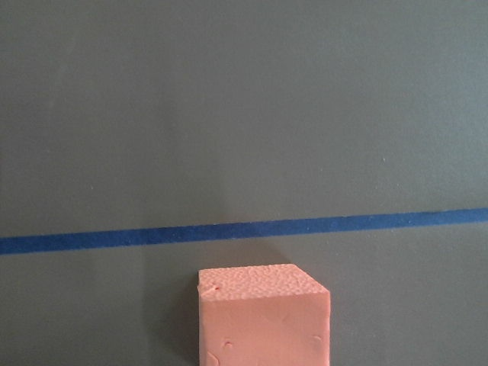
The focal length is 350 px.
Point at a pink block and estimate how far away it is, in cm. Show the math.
Position in the image: (264, 314)
Edges: (200, 314), (329, 314)
Size in pixels = 329 - 200 = 129 px
Actual size ≈ 6.0 cm
Distance = focal length * actual size / size in pixels = 350 * 6.0 / 129 = 16.3 cm
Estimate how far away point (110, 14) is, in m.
0.209
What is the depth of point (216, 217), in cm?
21.6
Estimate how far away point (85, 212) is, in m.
0.205
